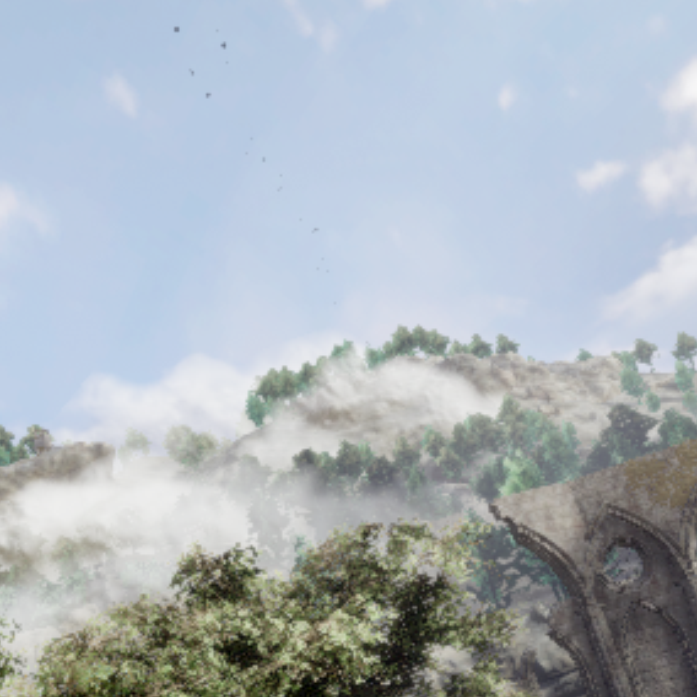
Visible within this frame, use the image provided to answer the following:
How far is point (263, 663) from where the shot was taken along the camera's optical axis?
13924 mm

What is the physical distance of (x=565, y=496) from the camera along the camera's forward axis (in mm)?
30959

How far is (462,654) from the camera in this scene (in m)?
44.9

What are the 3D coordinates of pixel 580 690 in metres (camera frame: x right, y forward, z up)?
(12.32, 38.95, -18.30)

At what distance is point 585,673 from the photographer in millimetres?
28114

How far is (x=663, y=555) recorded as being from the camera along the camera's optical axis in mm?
29604

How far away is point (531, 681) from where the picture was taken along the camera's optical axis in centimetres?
2796

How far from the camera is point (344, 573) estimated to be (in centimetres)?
1734

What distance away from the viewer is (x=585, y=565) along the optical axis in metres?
29.6

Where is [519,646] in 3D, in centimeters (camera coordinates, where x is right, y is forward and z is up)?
(1006, 4368, -1776)

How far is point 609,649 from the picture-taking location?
28.3m
